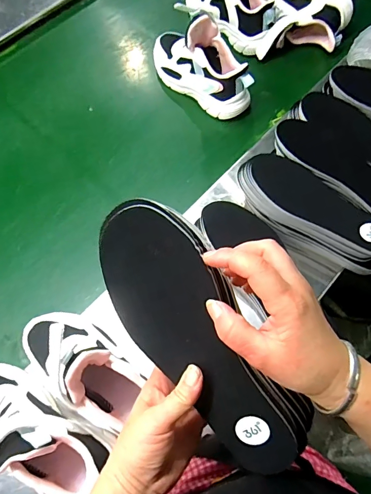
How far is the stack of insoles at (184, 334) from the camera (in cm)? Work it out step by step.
Edge pixels: (114, 207), (285, 470)
True span across the line of sight ≈ 25.6 cm
Apparent span = √((285 - 114)² + (470 - 207)²) = 314 px
Focal length ≈ 370 px
Depth = focal length · true span / apparent span = 370 · 25.6 / 314 = 30.2 cm
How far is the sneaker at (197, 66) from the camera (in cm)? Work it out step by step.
Edge pixels: (166, 32), (234, 118)
True span across the line of sight ≈ 20.1 cm
Apparent span = √((234 - 166)² + (118 - 32)²) = 110 px
Depth = focal length · true span / apparent span = 370 · 20.1 / 110 = 67.6 cm
